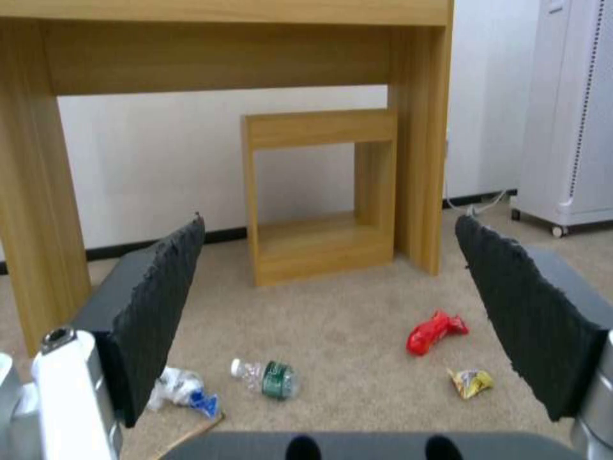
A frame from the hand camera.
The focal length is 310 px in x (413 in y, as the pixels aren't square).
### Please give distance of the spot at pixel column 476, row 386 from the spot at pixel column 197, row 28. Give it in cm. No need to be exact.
123cm

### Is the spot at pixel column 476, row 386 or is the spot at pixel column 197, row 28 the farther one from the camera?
The spot at pixel column 197, row 28

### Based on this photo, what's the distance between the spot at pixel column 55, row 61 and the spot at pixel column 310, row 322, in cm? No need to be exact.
111cm

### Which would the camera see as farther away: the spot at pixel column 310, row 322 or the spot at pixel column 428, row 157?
The spot at pixel column 428, row 157

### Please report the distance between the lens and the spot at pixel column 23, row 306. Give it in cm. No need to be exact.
86cm

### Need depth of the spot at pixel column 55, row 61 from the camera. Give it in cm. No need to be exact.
105cm

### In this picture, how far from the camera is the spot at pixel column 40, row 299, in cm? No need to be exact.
90cm

